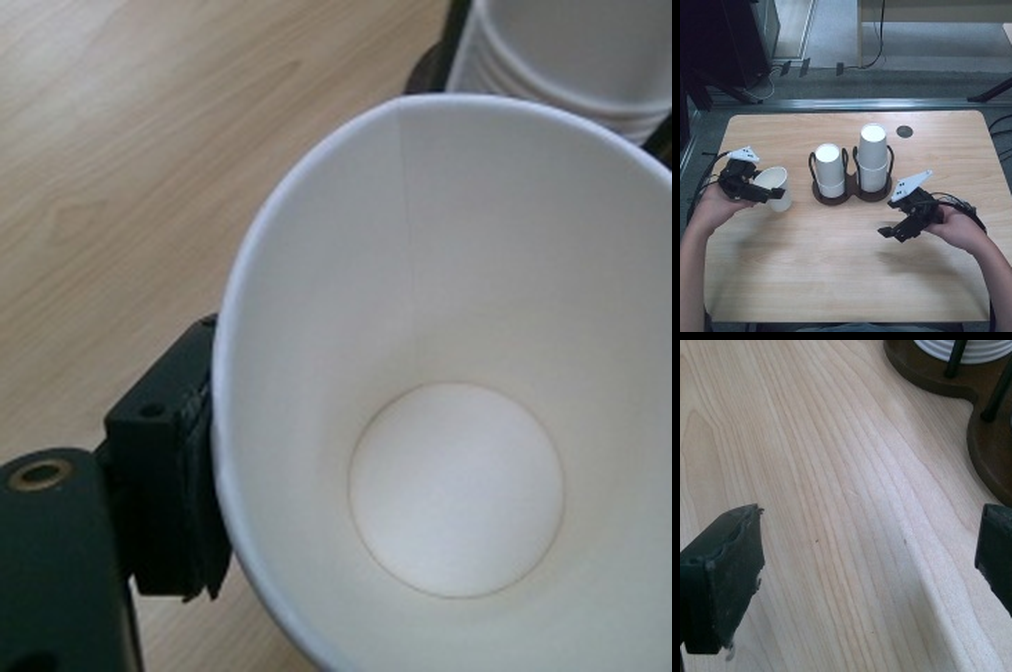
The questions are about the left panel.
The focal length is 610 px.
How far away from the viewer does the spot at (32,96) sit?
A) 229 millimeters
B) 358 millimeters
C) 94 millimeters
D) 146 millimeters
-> A) 229 millimeters
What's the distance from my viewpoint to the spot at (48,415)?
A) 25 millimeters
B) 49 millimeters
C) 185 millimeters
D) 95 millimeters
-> C) 185 millimeters
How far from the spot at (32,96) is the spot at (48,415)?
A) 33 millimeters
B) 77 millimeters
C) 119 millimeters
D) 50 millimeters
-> C) 119 millimeters
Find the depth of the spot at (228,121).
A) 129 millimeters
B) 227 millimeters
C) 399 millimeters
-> B) 227 millimeters
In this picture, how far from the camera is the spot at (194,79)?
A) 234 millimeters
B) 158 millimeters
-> A) 234 millimeters
